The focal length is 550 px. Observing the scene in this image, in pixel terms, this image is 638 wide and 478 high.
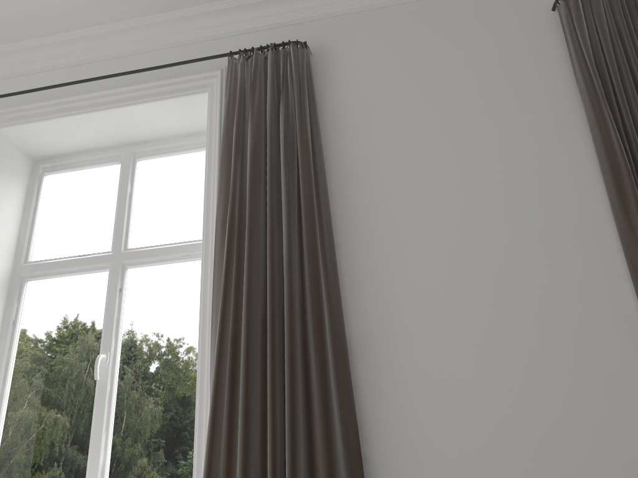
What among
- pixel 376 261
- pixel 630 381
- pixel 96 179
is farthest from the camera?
pixel 96 179

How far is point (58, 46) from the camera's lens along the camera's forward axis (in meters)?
2.78

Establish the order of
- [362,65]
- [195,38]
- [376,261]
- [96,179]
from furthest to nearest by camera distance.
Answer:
[96,179], [195,38], [362,65], [376,261]

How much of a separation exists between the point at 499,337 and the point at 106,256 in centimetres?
184

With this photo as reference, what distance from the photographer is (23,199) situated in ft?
9.47

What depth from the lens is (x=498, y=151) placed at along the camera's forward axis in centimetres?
213

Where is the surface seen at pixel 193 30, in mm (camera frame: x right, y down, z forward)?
(-607, -1011, 2671)

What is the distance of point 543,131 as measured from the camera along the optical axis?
2.12 m

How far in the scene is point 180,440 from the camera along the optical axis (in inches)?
90.0

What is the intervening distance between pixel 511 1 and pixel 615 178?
97 centimetres

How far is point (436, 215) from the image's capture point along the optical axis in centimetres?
207

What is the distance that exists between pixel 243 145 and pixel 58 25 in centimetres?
124

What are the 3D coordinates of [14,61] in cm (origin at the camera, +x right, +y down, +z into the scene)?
(-156, -91, 283)

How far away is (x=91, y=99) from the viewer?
266 cm

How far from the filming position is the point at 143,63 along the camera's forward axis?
2.68 m

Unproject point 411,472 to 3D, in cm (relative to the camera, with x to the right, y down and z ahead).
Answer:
(29, 74, 175)

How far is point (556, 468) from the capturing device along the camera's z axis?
1.67 m

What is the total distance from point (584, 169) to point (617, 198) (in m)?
0.18

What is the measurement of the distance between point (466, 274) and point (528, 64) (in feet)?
3.11

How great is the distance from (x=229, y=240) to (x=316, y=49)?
3.39 ft

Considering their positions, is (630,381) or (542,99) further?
(542,99)

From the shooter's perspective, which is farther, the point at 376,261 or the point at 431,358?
the point at 376,261
